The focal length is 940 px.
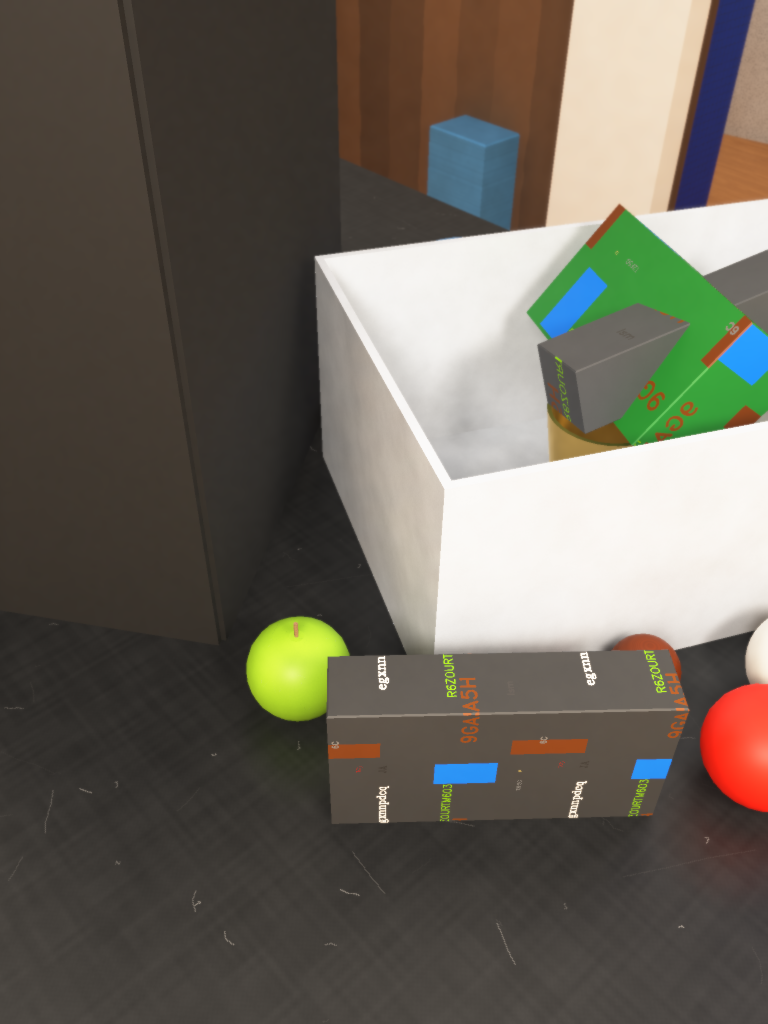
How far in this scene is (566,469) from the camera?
467 millimetres

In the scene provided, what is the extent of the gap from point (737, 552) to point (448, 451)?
10.32 inches

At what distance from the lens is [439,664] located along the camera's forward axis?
1.538 feet

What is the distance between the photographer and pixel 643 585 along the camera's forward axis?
54.7 cm

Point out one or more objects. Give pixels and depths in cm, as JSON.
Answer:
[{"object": "box", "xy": [703, 358], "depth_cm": 54.2}]

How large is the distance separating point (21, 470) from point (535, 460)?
1.270 feet

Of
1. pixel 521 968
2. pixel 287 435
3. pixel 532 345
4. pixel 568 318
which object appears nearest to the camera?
pixel 521 968

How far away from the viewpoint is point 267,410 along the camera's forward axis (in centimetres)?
62.4

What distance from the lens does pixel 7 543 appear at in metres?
0.576

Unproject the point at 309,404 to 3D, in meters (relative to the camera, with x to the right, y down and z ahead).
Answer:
(-0.058, -0.084, 0.738)

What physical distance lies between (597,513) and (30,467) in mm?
314

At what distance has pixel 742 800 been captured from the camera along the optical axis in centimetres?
49.3

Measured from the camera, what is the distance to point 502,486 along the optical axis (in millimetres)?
462

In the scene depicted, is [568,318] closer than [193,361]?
No

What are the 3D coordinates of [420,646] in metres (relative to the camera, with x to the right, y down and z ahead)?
(0.022, 0.079, 0.556)

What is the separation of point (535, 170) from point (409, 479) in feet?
5.744

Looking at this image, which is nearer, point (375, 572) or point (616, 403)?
point (616, 403)

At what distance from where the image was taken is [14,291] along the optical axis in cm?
45.5
